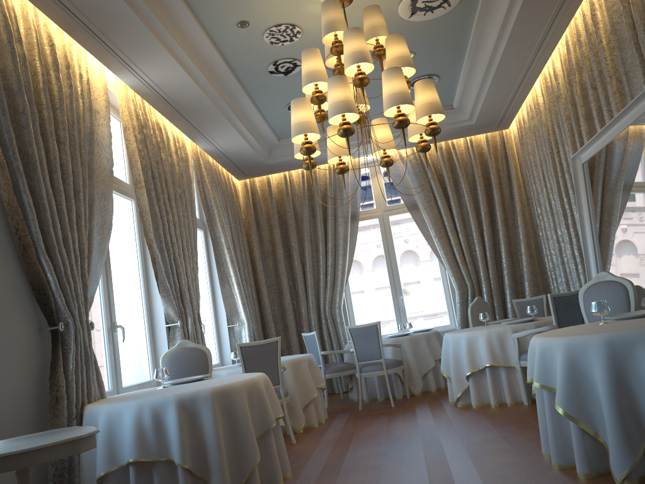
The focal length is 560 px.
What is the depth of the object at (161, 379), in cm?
472.1
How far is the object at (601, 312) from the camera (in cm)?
406.0
